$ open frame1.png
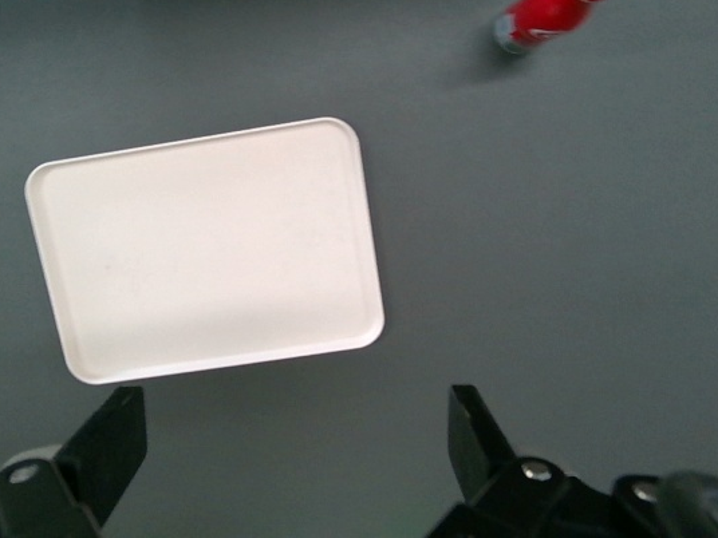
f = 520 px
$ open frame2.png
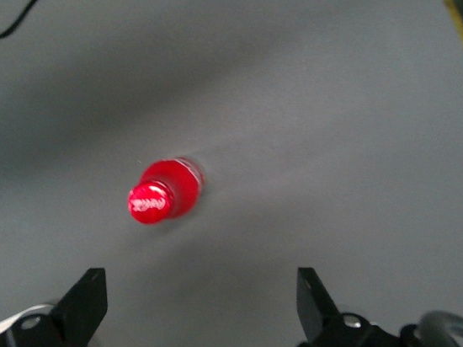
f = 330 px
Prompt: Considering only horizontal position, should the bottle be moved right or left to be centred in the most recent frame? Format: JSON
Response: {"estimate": "right"}

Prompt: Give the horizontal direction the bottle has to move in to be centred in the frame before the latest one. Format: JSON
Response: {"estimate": "left"}

